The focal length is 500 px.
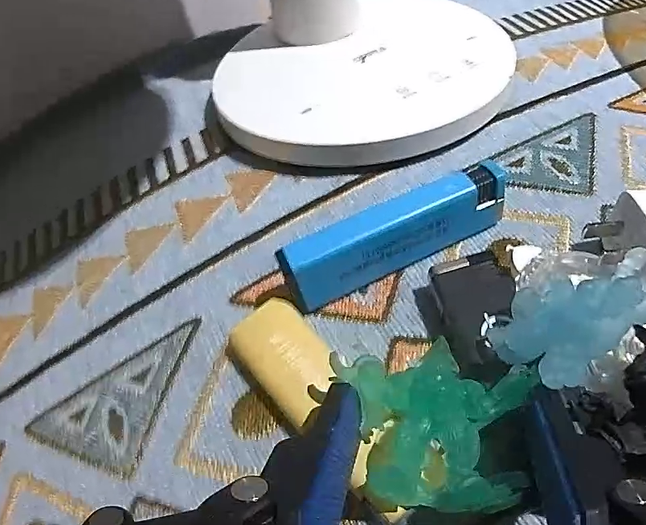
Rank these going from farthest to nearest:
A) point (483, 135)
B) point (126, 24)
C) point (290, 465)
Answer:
point (126, 24) > point (483, 135) > point (290, 465)

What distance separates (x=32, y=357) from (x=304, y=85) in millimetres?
169

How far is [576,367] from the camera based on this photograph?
0.10m

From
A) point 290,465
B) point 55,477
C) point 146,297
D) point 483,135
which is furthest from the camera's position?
point 483,135

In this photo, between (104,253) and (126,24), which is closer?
(104,253)

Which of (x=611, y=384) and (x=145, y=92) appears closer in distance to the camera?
(x=611, y=384)

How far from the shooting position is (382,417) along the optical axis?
11.7cm

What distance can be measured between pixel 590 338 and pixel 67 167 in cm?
26.4

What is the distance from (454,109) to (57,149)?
22.5 cm

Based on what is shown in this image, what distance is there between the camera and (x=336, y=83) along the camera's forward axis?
0.22 metres

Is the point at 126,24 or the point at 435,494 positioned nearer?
the point at 435,494

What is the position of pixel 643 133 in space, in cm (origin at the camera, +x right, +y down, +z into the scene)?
(14.8, -6.3, 19.1)

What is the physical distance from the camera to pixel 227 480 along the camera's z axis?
0.441ft

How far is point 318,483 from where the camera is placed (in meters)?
0.08

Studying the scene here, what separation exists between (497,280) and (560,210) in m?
0.05

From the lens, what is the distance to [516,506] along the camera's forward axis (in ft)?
0.37

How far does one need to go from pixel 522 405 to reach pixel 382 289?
0.07 m

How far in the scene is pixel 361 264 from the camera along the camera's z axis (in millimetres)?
156

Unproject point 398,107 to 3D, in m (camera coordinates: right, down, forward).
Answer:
(0.030, -0.065, 0.199)

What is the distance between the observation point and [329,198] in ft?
0.64

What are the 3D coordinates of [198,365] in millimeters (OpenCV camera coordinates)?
(-43, 34, 160)

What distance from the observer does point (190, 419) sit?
5.85 inches

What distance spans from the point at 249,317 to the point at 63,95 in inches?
8.71
